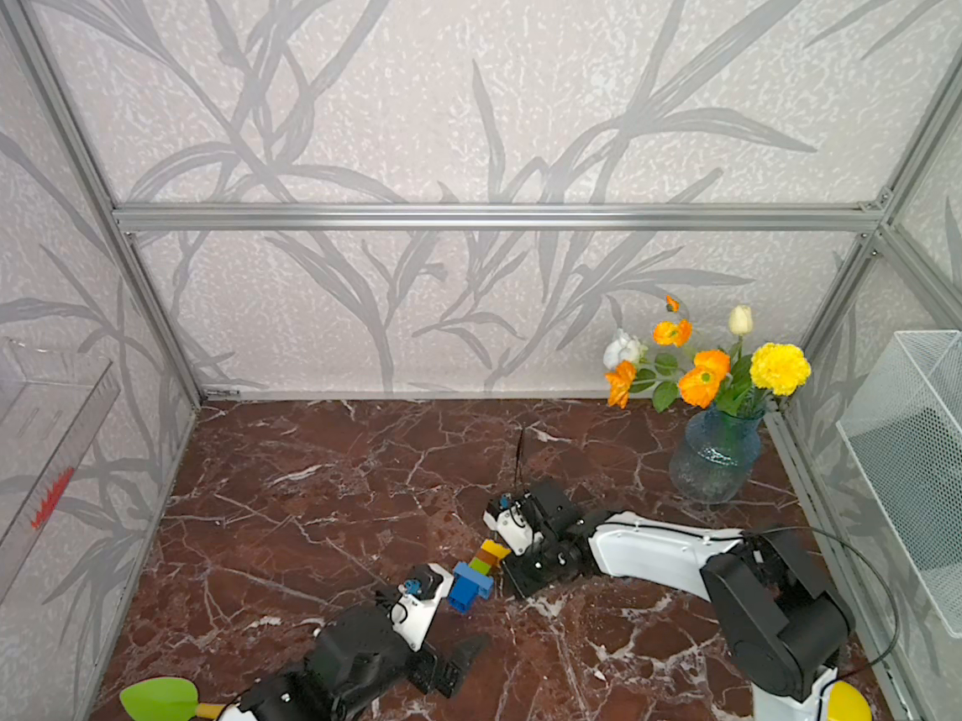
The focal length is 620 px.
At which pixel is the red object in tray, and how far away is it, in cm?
(60, 486), 70.1 cm
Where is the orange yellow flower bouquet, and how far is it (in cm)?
(738, 381), 88.7 cm
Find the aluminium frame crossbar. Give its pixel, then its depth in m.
(803, 217), 0.958 m
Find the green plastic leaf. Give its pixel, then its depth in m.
(165, 703), 0.847 m
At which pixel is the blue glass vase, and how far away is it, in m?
(715, 452), 0.994 m
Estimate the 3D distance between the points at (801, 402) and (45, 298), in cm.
131.0
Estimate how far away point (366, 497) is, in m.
1.082
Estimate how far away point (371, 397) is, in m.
1.245
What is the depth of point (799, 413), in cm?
124.3
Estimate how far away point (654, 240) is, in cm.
102.5
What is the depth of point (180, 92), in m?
0.840
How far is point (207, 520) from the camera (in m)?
1.051
